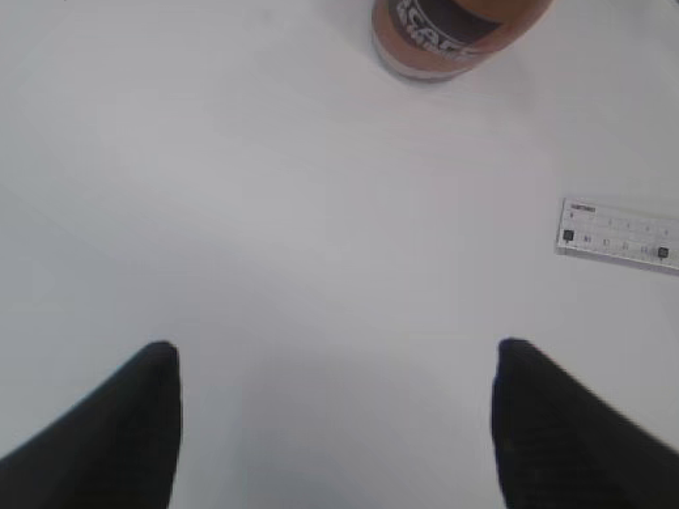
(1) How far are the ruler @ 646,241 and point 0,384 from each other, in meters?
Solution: Approx. 0.316 m.
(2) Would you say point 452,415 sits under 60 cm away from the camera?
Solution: Yes.
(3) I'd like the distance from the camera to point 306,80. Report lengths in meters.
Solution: Approx. 0.302 m.
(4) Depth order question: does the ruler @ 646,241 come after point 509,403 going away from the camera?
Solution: Yes.
